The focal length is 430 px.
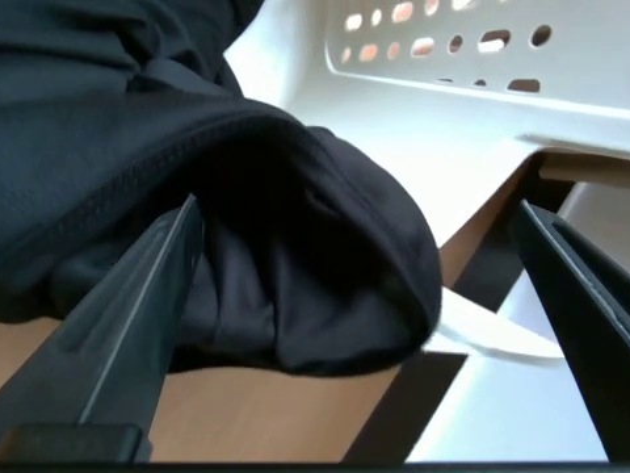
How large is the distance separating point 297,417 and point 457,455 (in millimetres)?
217

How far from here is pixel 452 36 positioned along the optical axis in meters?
0.297

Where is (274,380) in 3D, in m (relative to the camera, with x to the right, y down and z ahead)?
(-0.051, 0.187, 0.550)

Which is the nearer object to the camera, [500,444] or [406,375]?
[500,444]

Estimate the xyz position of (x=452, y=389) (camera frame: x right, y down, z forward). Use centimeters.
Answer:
(19.5, 21.7, 58.9)

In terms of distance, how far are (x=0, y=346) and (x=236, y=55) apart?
0.349 metres

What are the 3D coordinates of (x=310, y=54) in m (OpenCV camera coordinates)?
(-0.004, -0.180, 0.419)

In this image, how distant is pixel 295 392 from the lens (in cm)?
56.9

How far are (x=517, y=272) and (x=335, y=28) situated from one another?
16.65 inches

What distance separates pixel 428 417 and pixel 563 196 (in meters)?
0.375

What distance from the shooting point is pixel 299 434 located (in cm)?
58.5

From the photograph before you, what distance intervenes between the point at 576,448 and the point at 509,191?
0.378 meters

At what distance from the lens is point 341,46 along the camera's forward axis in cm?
39.5

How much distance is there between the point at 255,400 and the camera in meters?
0.538

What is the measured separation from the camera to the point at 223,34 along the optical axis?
388 mm

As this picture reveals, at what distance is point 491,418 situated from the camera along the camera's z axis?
53.3 centimetres

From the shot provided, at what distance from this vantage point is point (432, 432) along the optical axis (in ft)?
1.902

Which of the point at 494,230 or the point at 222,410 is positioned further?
the point at 494,230

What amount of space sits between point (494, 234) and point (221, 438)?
49.4 cm

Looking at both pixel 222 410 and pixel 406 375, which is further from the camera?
pixel 406 375

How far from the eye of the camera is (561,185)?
0.617m
